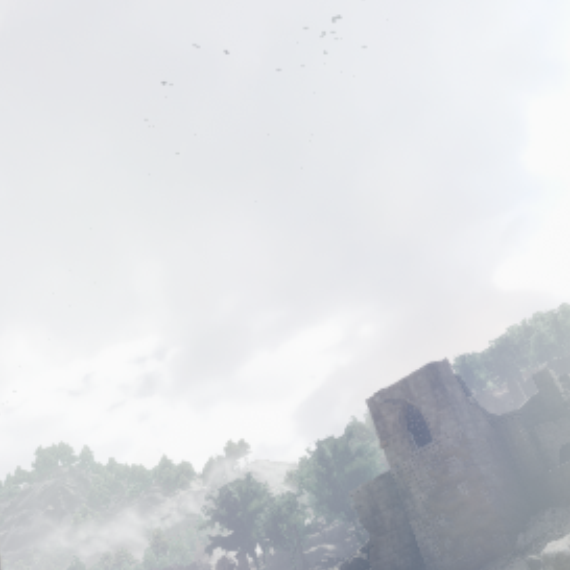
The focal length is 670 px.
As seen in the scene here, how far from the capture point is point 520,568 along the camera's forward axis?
34117mm

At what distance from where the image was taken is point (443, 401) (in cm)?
4110

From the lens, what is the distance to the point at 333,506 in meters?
73.5

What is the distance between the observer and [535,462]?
135 ft

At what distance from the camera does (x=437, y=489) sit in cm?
4088

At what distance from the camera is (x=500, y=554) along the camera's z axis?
3777 cm

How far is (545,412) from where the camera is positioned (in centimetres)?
4730

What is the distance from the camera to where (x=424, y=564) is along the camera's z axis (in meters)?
42.7

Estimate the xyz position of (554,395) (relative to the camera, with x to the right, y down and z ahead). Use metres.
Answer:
(19.23, 7.60, 46.85)

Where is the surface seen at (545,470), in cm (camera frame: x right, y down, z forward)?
(1638, 1130, 4165)

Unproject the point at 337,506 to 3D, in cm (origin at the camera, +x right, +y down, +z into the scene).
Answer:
(607, 2327, 7416)

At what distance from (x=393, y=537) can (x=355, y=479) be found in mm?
31980

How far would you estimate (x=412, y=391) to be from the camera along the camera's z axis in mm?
42783

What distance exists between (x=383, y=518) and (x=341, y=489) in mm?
32040
